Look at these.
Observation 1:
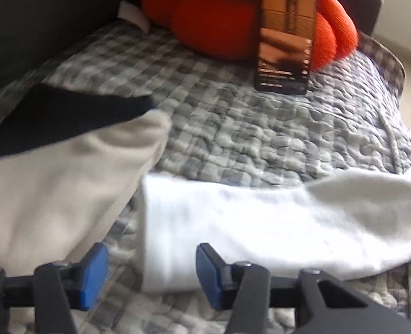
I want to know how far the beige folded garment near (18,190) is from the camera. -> 18.0 cm
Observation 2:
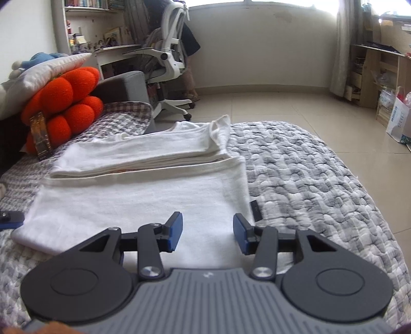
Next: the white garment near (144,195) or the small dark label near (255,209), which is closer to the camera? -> the small dark label
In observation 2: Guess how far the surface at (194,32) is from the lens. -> 169.0 cm
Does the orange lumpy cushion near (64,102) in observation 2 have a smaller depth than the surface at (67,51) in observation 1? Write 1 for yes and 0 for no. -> 0
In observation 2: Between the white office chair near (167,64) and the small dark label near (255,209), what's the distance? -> 130.3 cm
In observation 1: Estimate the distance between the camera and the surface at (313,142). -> 32.6 cm
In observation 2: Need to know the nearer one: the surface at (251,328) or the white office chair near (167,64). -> the surface at (251,328)
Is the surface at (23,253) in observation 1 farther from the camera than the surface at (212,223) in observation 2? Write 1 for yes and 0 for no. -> 0
